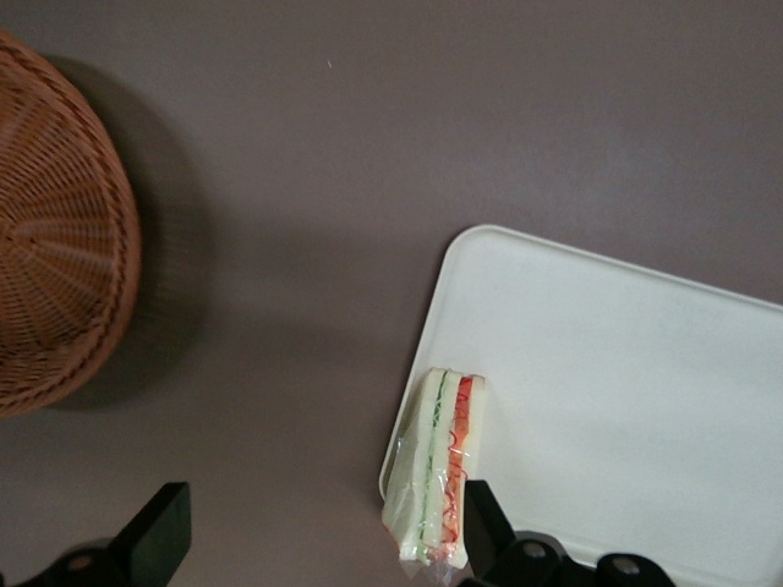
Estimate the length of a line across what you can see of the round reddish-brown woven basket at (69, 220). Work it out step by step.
Physical size ≈ 22.1 cm
Edge pixels: (70, 84), (70, 391)
Size in pixels = 391 - 84 = 307 px
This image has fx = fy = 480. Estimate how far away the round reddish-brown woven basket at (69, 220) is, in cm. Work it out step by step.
Distance from the camera = focal length × physical size / size in pixels = 480 × 22.1 / 307 = 34.6 cm
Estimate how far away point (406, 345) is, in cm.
40.0
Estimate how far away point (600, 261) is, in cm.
37.5
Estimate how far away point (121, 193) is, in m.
0.330
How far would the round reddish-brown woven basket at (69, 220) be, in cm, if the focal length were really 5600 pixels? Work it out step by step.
Distance from the camera = focal length × physical size / size in pixels = 5600 × 22.1 / 307 = 403.1 cm
